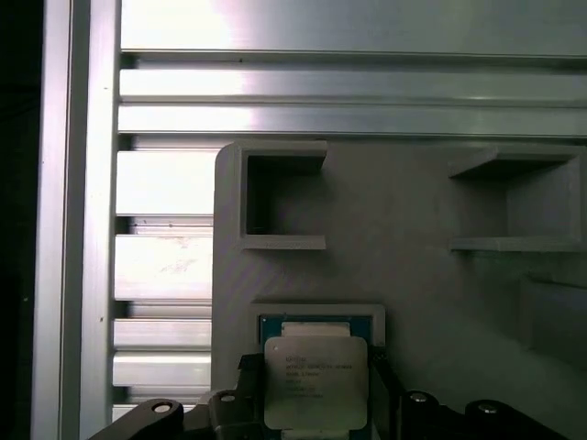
**distance camera the cpu at column 316, row 380
I need it in inches. Digits only.**
5.7

**Please tell me the depth of the surface at column 508, row 304 as seen from the camera. I need it in inches. Digits only.**
6.5

**Is the surface at column 33, row 402 set back farther from the camera than the surface at column 573, row 291?**
Yes

**How far away from the viewer does the grey fixture at column 413, row 192 sit (inches)? Digits only.**
6.6

**How far is the cpu at column 316, row 380 located from the surface at column 189, row 66 (inches)? Digits only.**
6.1

**Who is nearer to the camera, the surface at column 578, row 277 or the surface at column 372, row 367?**
surface at column 372, row 367

**Give an estimate of the distance between the grey fixture at column 413, row 192 and the surface at column 573, row 291. I need it in inches. Digits only.**
2.9

